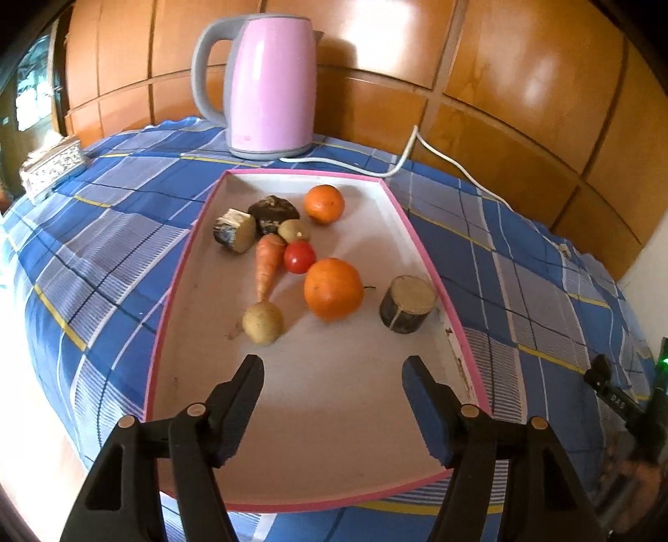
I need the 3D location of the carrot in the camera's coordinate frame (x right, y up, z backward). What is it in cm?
(-4.6, 3.2, -18.8)
